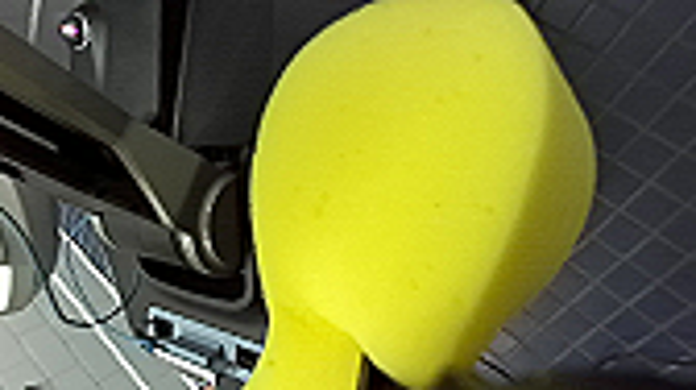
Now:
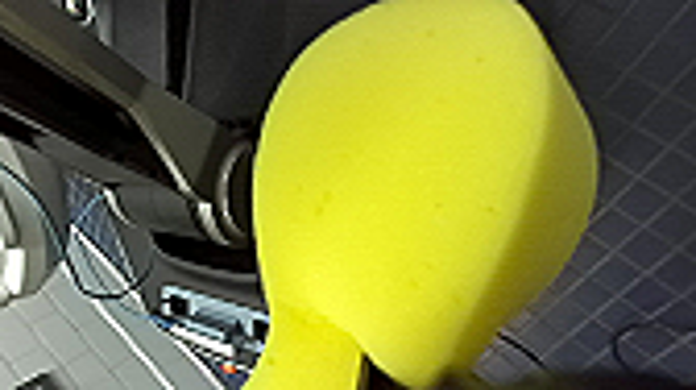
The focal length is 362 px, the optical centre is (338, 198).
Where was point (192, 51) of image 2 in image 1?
[184, 79]
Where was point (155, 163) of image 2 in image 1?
[139, 199]
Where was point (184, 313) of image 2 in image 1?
[168, 336]
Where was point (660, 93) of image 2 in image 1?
[638, 130]
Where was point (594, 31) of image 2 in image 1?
[575, 68]
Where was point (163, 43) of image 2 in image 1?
[156, 71]
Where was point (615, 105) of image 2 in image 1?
[595, 140]
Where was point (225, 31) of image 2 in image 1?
[217, 61]
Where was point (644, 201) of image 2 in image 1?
[624, 234]
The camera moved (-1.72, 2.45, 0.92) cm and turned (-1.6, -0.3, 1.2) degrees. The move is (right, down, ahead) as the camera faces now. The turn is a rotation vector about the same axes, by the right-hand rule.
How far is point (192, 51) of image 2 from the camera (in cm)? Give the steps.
Same point in image 1: (184, 79)
Lens distortion: small
Corrected for the turn = (184, 79) rotated by (1.6, 0.3, -1.2) degrees = (182, 71)
Parallax in y = 71 - 51 = 20 px
Pixels from centre = 71 - 198 = -127 px
Depth = (focal length * move down - pixels from centre * move ahead) / parallax = (362 * 2.45 - (-127) * 0.92) / 20 = (886.9 - (-116.84)) / 20 = 1003.74 / 20 = 50.2 cm
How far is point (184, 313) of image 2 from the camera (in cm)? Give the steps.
Same point in image 1: (168, 336)
Lens distortion: small
Corrected for the turn = (168, 336) rotated by (1.6, 0.3, -1.2) degrees = (175, 328)
Parallax in y = 328 - 313 = 15 px
Pixels from centre = 328 - 198 = 130 px
Depth = (focal length * move down - pixels from centre * move ahead) / parallax = (362 * 2.45 - 130 * 0.92) / 15 = (886.9 - 119.6) / 15 = 767.3 / 15 = 51.2 cm
